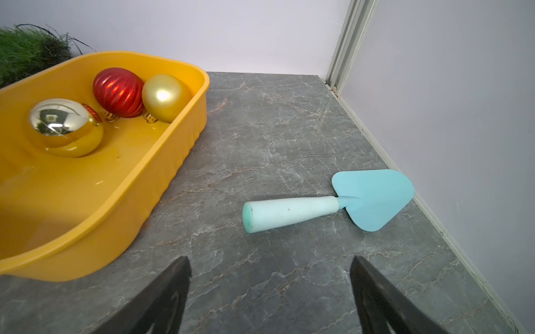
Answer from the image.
Prompt: Determine the displacement, expressed in the gripper frame, that brings the fingertips to the red bauble at (x=118, y=86). (in meters) No need to be exact. Digits only. Use signs: + is right and up and forward.
Response: -0.19, 0.06, 0.19

Prompt: How far left or right of the fingertips is the shiny gold bauble at (x=65, y=122) (meters)? No need to be exact. Digits only. Count right as positive.
Response: -0.20

Prompt: What's the fingertip-to-target distance if the target is the shiny pale gold ornament at (x=166, y=94) (meters)? No need to be exact. Digits only.
Response: 0.23

Prompt: how much further does the gripper need to advance to be level with the shiny gold bauble at (x=65, y=122)
(in meters) No need to be exact. Digits only.
Response: 0.12

Prompt: Up or down, in the image from the gripper's camera, to point the fingers at the shiny gold bauble at (x=65, y=122)?
Response: up

